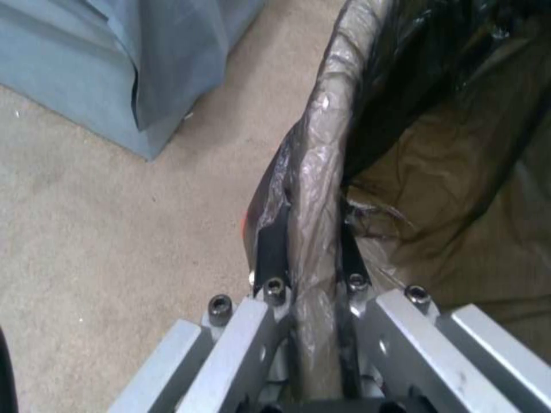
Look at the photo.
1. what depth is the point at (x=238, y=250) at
18.9 inches
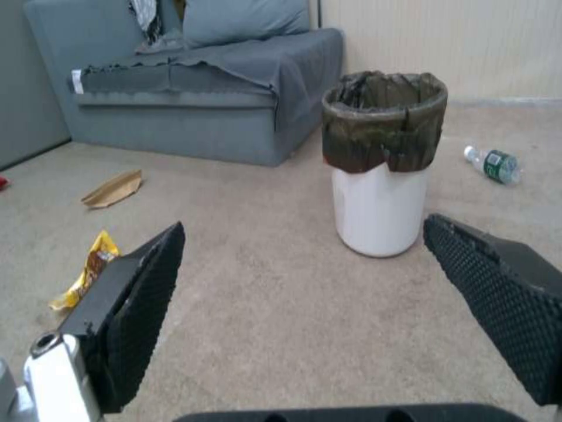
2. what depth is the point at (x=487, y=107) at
49.3 inches
